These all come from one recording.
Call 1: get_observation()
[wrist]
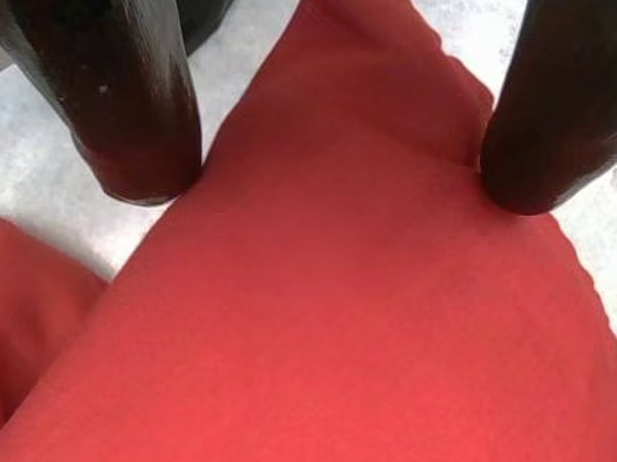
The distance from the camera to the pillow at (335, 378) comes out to 0.07 m.
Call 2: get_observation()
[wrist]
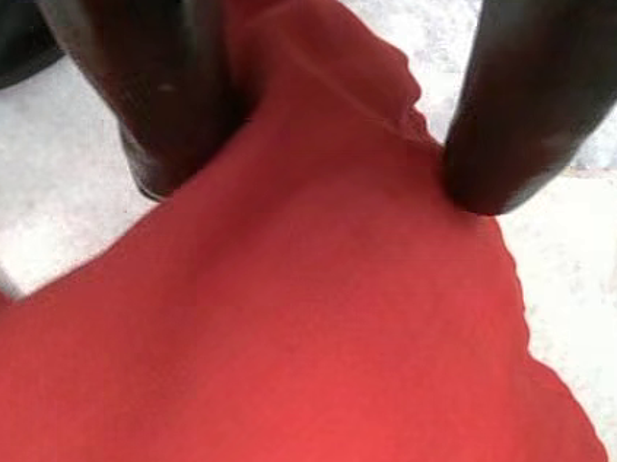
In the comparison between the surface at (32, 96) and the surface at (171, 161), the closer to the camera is the surface at (171, 161).
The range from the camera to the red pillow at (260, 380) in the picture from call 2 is 0.06 m.
